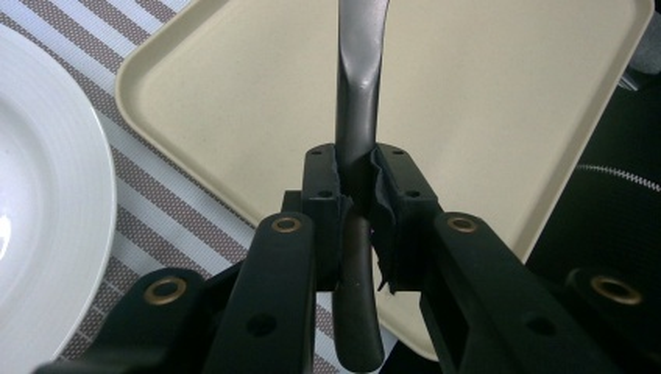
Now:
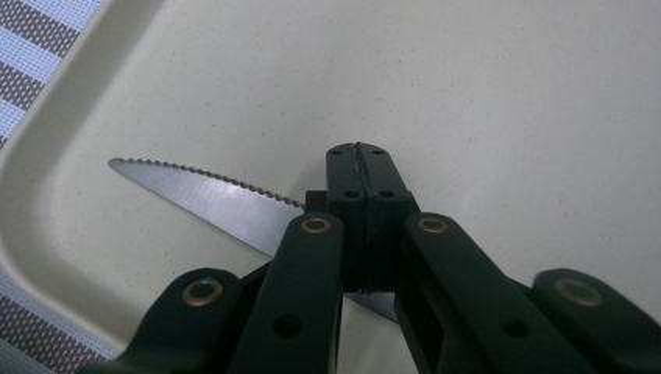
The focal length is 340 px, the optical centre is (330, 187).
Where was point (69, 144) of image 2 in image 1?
[155, 64]
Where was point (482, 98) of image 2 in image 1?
hidden
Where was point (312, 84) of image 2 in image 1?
[293, 67]
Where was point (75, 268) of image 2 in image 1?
[147, 127]
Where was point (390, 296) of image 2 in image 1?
on the gripper
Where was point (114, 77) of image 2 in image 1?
[187, 36]
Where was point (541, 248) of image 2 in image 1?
hidden
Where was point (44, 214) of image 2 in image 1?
[134, 96]
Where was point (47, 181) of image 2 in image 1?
[139, 79]
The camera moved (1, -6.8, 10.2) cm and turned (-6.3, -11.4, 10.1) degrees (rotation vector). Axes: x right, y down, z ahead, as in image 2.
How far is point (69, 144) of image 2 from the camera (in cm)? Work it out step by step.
In image 1: (155, 64)
Lens distortion: small
Corrected for the turn = (155, 64) rotated by (6.3, 11.4, -10.1) degrees = (208, 58)
Parallax in x = 208 - 69 = 139 px
Pixels from centre = 208 - 330 = -122 px
Depth = (focal length * move right - pixels from centre * move ahead) / parallax = (340 * 1 - (-122) * 10.2) / 139 = (340 - (-1244.4)) / 139 = 1584.4 / 139 = 11.4 cm
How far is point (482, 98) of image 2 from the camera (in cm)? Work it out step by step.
In image 1: hidden, so can't triangulate
Estimated depth ~ 11.5 cm
